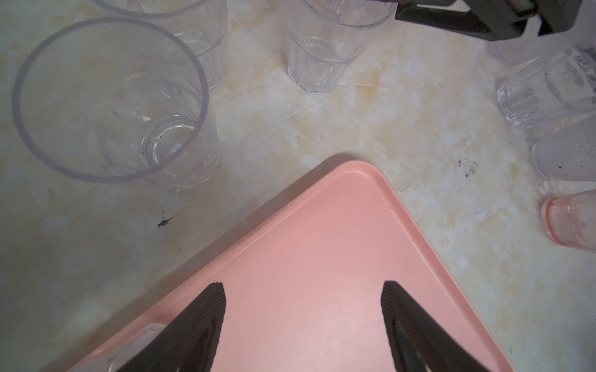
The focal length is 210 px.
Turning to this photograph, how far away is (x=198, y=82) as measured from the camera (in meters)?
0.116

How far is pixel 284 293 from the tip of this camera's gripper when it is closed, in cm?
9.8

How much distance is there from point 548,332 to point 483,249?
10.9 cm

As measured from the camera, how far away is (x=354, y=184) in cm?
21.0

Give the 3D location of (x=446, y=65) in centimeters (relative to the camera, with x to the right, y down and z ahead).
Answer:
(18.8, -13.4, 26.9)

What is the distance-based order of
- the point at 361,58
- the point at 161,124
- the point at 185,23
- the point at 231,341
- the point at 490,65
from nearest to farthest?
1. the point at 185,23
2. the point at 231,341
3. the point at 161,124
4. the point at 361,58
5. the point at 490,65

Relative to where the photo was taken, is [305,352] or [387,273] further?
[387,273]

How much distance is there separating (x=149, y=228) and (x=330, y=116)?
0.193 m

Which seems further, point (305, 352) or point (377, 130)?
point (377, 130)

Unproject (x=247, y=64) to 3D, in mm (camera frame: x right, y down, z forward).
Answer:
(-56, -109, 216)

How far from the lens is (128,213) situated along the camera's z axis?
171 mm

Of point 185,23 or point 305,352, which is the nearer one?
point 185,23

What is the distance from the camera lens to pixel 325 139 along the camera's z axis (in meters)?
0.217

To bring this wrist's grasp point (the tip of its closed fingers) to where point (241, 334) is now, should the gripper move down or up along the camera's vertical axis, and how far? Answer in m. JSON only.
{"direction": "down", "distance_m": 0.069}

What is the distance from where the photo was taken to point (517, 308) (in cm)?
22.5

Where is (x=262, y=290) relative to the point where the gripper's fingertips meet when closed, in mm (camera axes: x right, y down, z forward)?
(-33, 40, 83)

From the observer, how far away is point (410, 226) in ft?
0.685

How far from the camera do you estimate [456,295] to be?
206 mm

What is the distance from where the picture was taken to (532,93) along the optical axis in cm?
24.2

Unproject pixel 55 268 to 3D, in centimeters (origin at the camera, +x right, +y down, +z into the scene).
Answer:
(-18.4, 6.4, 15.5)

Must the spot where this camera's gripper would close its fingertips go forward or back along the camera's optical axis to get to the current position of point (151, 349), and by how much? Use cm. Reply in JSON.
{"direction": "back", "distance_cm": 3.4}

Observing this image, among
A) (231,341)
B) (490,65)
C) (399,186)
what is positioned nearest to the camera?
(231,341)

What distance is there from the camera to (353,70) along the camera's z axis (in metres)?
0.240

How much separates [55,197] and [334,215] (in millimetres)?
230

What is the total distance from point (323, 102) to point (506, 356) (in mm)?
292

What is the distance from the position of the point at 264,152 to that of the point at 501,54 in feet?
1.146

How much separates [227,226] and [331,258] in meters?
0.098
